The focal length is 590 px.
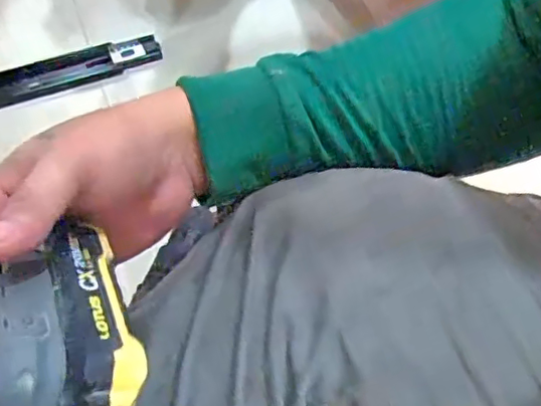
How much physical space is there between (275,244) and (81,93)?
0.43m

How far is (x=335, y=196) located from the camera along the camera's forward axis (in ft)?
1.06

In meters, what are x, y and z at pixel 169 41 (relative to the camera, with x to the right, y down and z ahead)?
(-0.118, -0.187, 0.697)

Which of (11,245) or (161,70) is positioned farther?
(161,70)

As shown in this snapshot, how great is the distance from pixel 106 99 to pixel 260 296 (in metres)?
0.43

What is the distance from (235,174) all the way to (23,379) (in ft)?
0.52

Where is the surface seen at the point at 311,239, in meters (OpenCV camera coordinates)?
(0.021, 0.019, 0.309)

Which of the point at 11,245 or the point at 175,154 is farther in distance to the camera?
the point at 175,154

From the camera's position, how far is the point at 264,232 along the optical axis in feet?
1.03

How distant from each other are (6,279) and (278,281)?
0.13 metres

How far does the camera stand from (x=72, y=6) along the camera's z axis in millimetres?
776

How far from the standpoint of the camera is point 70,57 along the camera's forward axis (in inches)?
25.82

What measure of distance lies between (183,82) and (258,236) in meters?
0.10

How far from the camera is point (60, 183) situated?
9.98 inches

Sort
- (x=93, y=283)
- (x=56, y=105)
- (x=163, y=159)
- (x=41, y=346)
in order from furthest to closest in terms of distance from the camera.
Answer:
1. (x=56, y=105)
2. (x=163, y=159)
3. (x=93, y=283)
4. (x=41, y=346)

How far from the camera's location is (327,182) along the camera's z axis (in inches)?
13.18

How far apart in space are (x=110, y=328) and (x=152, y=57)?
496mm

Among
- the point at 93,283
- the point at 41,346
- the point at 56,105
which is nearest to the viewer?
the point at 41,346

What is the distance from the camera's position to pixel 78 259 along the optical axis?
27.1 cm

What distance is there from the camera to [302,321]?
11.90 inches

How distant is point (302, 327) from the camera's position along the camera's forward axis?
0.30 m

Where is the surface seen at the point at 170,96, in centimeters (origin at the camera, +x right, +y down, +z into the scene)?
(-5.4, -5.7, 32.2)

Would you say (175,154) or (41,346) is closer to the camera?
(41,346)
